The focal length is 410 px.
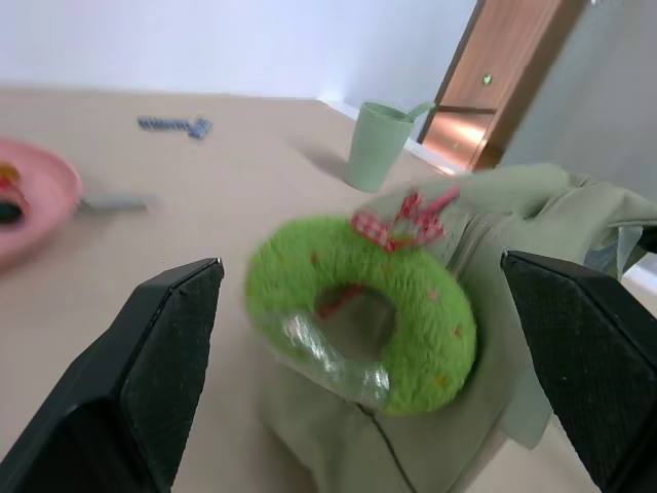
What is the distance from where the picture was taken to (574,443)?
75 millimetres

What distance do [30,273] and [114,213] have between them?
94 mm

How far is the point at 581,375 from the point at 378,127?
45.8 cm

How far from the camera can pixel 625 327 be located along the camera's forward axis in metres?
0.065

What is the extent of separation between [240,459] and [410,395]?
113mm

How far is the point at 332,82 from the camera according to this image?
89.8 cm

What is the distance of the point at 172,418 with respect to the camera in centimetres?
7.1

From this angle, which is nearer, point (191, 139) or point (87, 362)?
point (87, 362)

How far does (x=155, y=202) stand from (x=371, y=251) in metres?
0.287

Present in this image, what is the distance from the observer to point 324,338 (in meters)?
0.136

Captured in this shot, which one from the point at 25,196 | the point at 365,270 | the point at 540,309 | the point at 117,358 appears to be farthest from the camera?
the point at 25,196

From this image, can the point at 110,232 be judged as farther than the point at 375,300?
Yes

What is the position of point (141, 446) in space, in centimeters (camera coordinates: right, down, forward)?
(-2.9, 3.0, 6.1)

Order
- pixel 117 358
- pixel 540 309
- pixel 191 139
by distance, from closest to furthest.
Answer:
pixel 117 358, pixel 540 309, pixel 191 139

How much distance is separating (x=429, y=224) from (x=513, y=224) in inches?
1.50

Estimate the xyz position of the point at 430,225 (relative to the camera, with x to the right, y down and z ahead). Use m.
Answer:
(0.034, -0.007, 0.138)

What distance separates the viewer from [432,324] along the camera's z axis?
0.422ft

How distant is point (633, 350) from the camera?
6.2cm

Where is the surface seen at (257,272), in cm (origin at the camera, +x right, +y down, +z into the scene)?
(-2.5, 0.9, 14.0)

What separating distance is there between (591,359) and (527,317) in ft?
0.077

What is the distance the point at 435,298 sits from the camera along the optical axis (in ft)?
0.429

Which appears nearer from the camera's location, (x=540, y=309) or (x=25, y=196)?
(x=540, y=309)

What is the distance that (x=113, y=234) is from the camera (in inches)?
12.25
